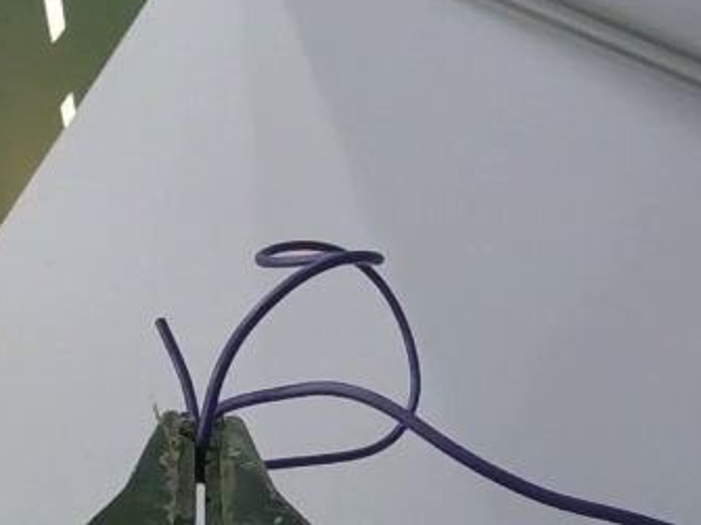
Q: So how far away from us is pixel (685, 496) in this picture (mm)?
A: 811
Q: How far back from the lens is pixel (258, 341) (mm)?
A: 784
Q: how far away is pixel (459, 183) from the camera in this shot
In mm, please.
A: 895
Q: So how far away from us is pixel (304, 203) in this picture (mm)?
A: 850
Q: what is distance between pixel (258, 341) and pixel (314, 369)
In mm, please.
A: 54
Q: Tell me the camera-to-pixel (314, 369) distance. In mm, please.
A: 785
